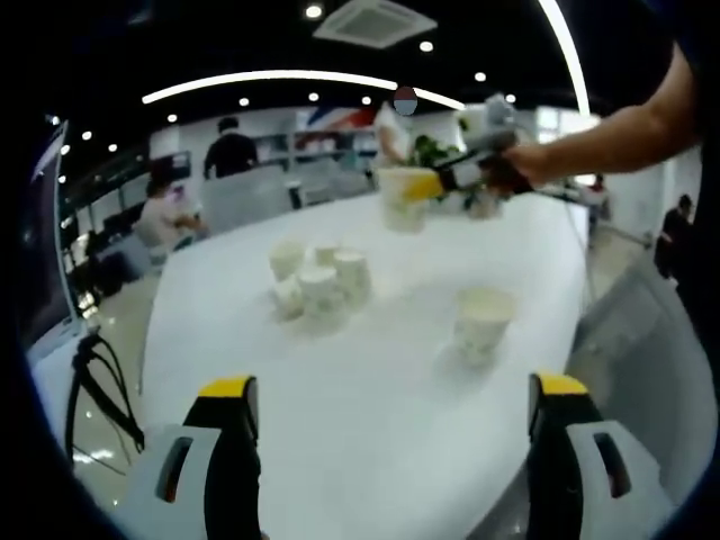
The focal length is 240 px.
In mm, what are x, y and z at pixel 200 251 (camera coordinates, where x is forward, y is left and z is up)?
(726, 701, 94)

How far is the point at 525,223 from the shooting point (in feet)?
2.735

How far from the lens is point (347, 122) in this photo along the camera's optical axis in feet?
16.834

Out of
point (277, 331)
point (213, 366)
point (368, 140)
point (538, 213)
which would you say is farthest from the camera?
point (368, 140)

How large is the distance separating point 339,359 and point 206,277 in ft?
1.616

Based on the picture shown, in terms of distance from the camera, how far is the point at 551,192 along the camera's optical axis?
260.7cm

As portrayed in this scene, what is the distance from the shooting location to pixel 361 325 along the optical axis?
351mm

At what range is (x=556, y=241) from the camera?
65.2 centimetres

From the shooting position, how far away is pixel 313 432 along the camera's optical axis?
19.7 cm

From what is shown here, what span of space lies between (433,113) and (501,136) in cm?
655.0

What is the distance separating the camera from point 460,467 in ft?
0.515

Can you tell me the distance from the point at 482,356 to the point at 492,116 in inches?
12.01

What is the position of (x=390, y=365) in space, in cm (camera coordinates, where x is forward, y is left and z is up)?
(28.1, -1.0, -10.9)

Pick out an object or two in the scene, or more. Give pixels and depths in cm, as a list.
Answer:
- plant (433, 152): 80.3 cm
- lone cup (482, 323): 22.9 cm
- table (371, 383): 25.7 cm

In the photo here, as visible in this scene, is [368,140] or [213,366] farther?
[368,140]

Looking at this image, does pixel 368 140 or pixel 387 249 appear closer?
pixel 387 249

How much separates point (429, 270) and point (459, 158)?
24.7 centimetres

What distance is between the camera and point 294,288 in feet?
1.168
